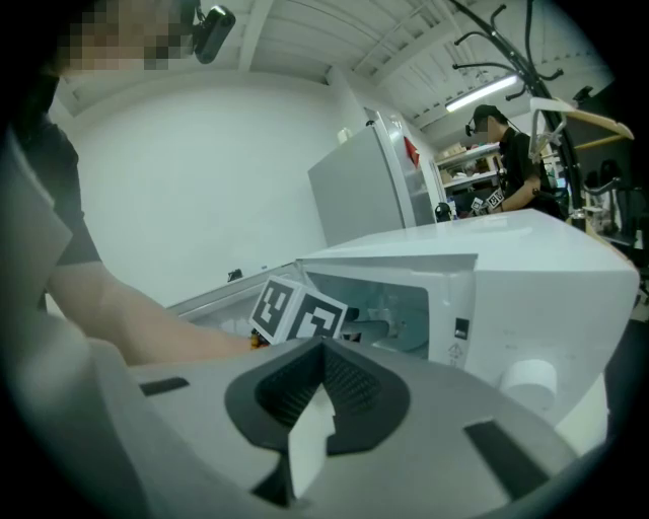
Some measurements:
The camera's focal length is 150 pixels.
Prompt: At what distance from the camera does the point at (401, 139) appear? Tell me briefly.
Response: Roughly 584mm.

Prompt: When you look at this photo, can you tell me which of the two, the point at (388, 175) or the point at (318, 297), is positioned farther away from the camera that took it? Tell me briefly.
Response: The point at (388, 175).

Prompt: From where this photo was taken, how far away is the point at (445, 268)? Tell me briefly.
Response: About 101mm.

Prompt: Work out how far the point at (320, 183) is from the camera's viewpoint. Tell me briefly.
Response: 850mm, roughly.

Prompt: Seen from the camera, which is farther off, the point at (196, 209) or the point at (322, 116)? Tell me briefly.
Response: The point at (322, 116) is the farther one.

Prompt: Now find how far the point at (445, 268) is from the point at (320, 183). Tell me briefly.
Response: About 881mm apart.

